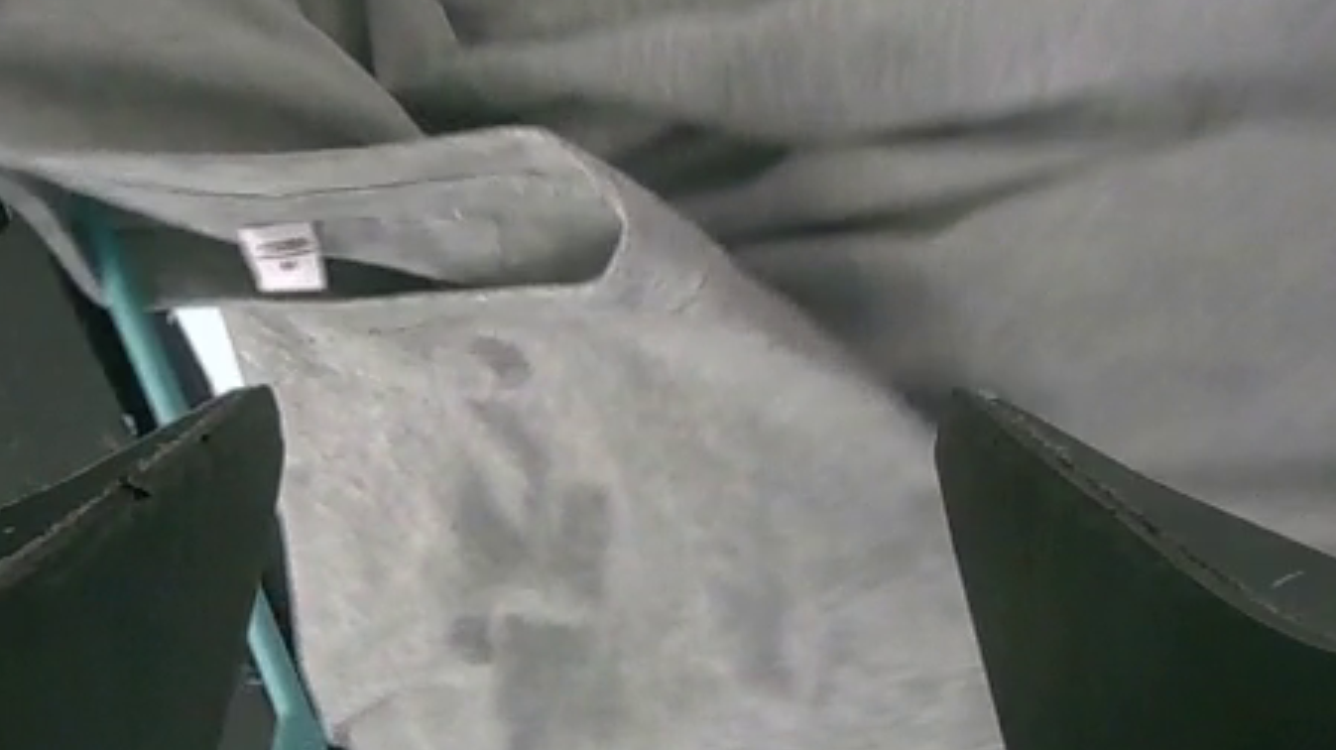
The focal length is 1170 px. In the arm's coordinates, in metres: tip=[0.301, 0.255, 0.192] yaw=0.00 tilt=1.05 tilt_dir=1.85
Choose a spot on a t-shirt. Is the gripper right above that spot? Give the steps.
T-shirt: at (635, 566)
Where the gripper would land: (834, 388)
Error right in the image ≈ -0.057 m
Error up in the image ≈ -0.044 m
Image right, in the arm's axes = (cos(yaw), sin(yaw)) = (cos(0.00), sin(0.00)) = (1.000, 0.000)
Image up, in the arm's axes = (-sin(yaw), cos(yaw)) = (0.000, 1.000)
Move = error right × image right + error up × image up = -0.057 × (1.000, 0.000) + (-0.044) × (0.000, 1.000) = (-0.057, -0.044) m
Goal = tip + move = (0.301, 0.255) + (-0.057, -0.044) = (0.244, 0.211) m
Length of the move = √((-0.057)² + (-0.044)²) = 0.072 m
Lined up (within 0.02 m)? 0.072 ≥ 0.02, so no
